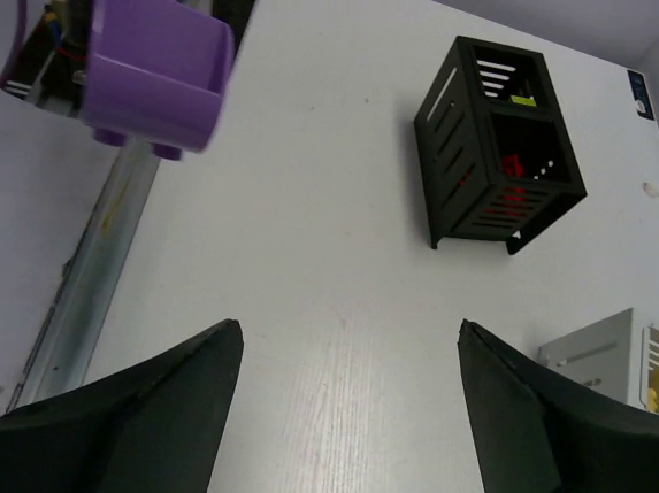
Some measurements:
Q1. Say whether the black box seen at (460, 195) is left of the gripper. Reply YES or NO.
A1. NO.

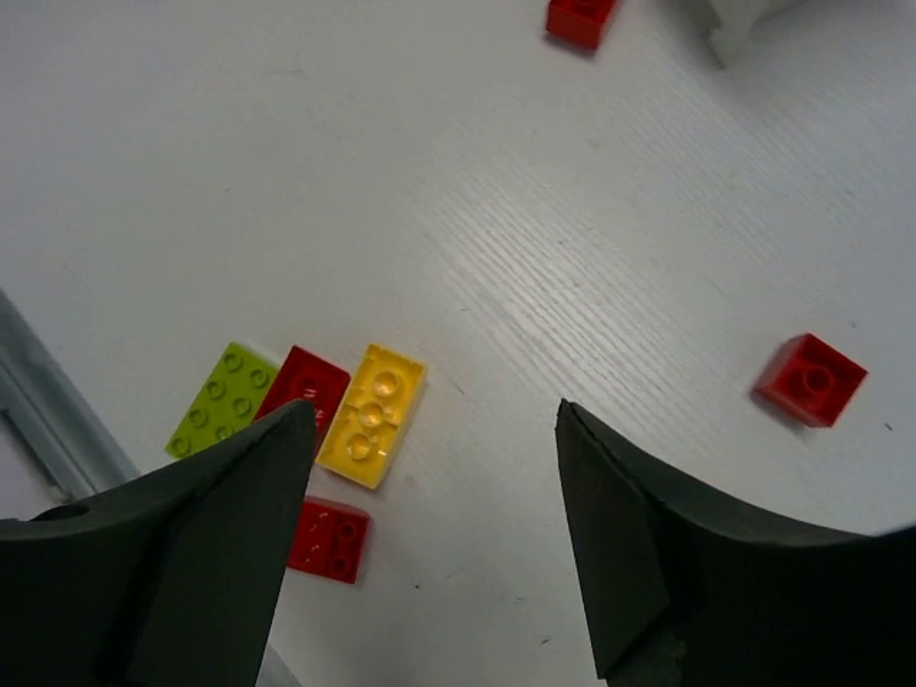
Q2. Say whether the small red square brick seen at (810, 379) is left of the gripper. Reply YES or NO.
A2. NO.

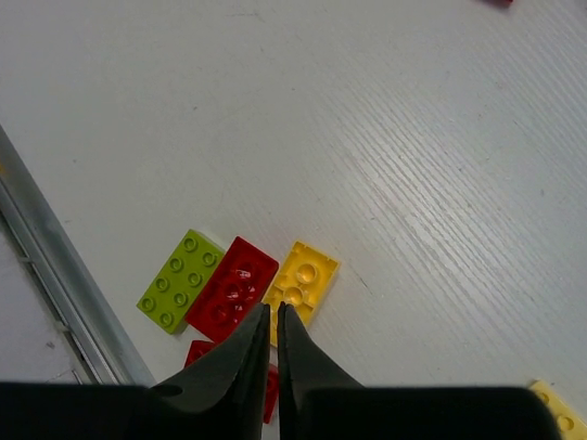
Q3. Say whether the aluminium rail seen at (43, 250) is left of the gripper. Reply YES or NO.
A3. YES.

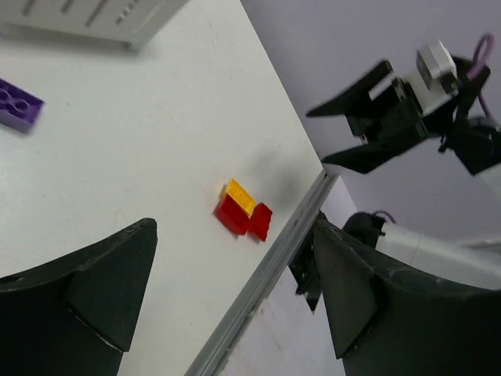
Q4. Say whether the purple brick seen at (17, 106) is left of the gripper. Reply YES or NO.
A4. YES.

